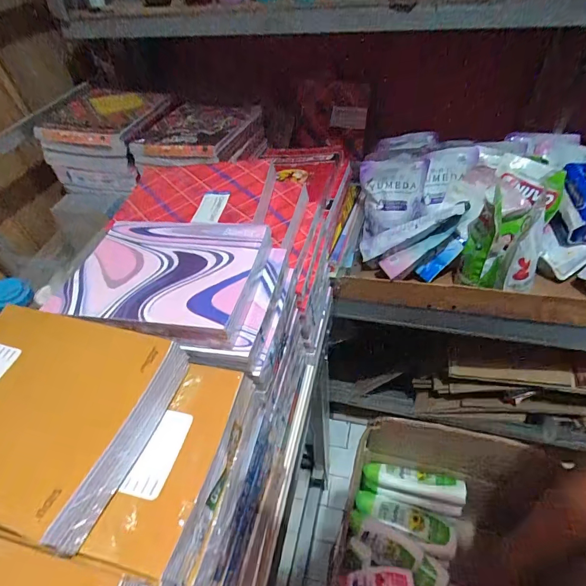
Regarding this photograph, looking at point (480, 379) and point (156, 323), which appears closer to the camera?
point (156, 323)

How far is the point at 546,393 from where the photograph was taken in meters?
0.873

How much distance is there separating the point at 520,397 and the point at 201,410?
84.3cm

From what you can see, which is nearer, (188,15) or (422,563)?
(422,563)

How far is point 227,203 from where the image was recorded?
1.686 feet

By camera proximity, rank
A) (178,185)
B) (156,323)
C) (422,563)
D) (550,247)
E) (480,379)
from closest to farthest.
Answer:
(156,323)
(178,185)
(422,563)
(550,247)
(480,379)

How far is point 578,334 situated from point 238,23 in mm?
844

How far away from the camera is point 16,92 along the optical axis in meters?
0.775

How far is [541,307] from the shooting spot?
0.694m

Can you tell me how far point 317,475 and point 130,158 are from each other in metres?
0.968

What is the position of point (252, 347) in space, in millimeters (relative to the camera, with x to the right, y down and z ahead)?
(-39, 53, 373)

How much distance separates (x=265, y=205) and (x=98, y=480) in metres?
0.380

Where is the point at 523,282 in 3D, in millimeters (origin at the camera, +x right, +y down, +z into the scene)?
(419, -20, 695)

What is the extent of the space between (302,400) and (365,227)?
425 mm

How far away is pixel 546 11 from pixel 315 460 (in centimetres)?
113.3

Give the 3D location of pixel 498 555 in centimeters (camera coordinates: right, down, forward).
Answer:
(34.6, 44.2, 64.6)

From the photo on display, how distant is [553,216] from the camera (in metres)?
0.719

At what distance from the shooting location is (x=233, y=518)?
35.2cm

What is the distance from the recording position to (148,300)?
1.284ft

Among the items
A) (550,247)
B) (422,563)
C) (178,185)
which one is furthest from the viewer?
(550,247)

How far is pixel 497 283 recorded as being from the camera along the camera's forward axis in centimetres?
69.4

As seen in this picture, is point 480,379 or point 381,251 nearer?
point 381,251

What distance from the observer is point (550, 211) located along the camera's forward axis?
72.0cm
